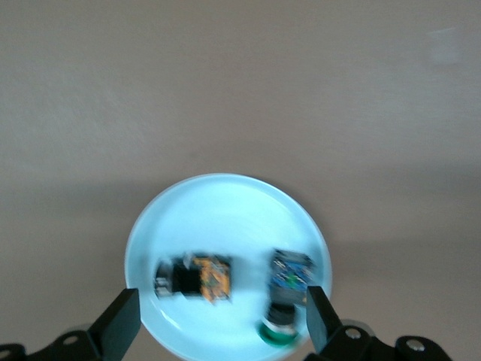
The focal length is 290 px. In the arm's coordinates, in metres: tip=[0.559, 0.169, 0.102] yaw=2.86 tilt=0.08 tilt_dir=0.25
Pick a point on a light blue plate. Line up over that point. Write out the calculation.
Light blue plate: at (225, 213)
Where the gripper would land: (240, 235)
Error right in the image ≈ -0.012 m
Error up in the image ≈ 0.020 m
Image right, in the arm's axes = (cos(yaw), sin(yaw)) = (cos(2.86), sin(2.86)) = (-0.961, 0.278)
Image up, in the arm's axes = (-sin(yaw), cos(yaw)) = (-0.278, -0.961)
Move = error right × image right + error up × image up = -0.012 × (-0.961, 0.278) + 0.020 × (-0.278, -0.961) = (0.006, -0.023) m
New position = tip + move = (0.559, 0.169) + (0.006, -0.023) = (0.565, 0.146) m
Distance to move = √(0.006² + (-0.023)²) = 0.024 m
Lined up before moving (within 0.02 m)? 0.024 ≥ 0.02, so no
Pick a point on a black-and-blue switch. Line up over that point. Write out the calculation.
Black-and-blue switch: at (291, 272)
Where the gripper would land: (240, 235)
Error right in the image ≈ 0.046 m
Error up in the image ≈ -0.025 m
Image right, in the arm's axes = (cos(yaw), sin(yaw)) = (cos(2.86), sin(2.86)) = (-0.961, 0.278)
Image up, in the arm's axes = (-sin(yaw), cos(yaw)) = (-0.278, -0.961)
Move = error right × image right + error up × image up = 0.046 × (-0.961, 0.278) + (-0.025) × (-0.278, -0.961) = (-0.037, 0.037) m
New position = tip + move = (0.559, 0.169) + (-0.037, 0.037) = (0.522, 0.206) m
Distance to move = √((-0.037)² + 0.037²) = 0.052 m
Lined up before moving (within 0.02 m)? 0.052 ≥ 0.02, so no
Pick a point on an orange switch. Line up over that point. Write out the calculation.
Orange switch: at (198, 275)
Where the gripper would land: (240, 235)
Error right in the image ≈ -0.034 m
Error up in the image ≈ -0.026 m
Image right, in the arm's axes = (cos(yaw), sin(yaw)) = (cos(2.86), sin(2.86)) = (-0.961, 0.278)
Image up, in the arm's axes = (-sin(yaw), cos(yaw)) = (-0.278, -0.961)
Move = error right × image right + error up × image up = -0.034 × (-0.961, 0.278) + (-0.026) × (-0.278, -0.961) = (0.040, 0.016) m
New position = tip + move = (0.559, 0.169) + (0.040, 0.016) = (0.599, 0.185) m
Distance to move = √(0.040² + 0.016²) = 0.043 m
Lined up before moving (within 0.02 m)? 0.043 ≥ 0.02, so no
